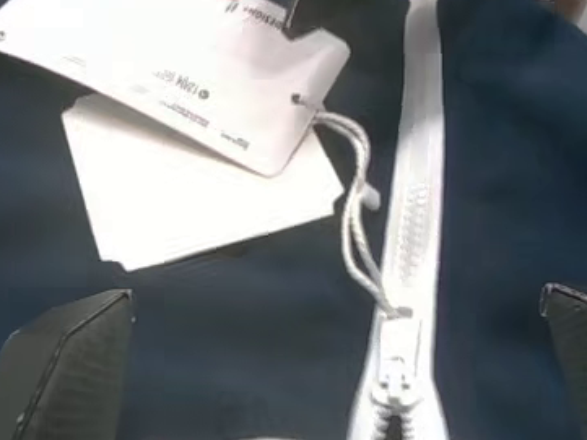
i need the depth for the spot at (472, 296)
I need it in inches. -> 6.5 in
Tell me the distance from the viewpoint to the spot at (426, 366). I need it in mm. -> 145 mm
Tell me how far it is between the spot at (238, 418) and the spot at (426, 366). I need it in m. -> 0.044 m
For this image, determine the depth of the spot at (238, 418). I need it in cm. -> 13.7 cm
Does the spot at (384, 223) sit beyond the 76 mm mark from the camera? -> yes
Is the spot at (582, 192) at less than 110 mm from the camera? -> no
